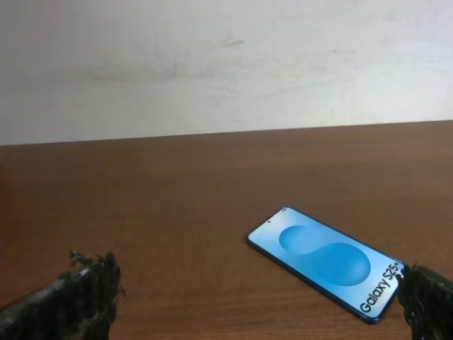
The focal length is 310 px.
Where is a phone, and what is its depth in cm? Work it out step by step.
Position in the image: (339, 265)
Opposite edges: (270, 219), (393, 298)
Apparent size = √((393 − 270)² + (298 − 219)²) = 146 px
Physical size ≈ 15.7 cm
Depth = focal length × physical size / apparent size = 310 × 15.7 / 146 = 33.3 cm
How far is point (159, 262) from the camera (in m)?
0.332
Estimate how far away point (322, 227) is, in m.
0.354
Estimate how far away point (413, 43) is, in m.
0.544
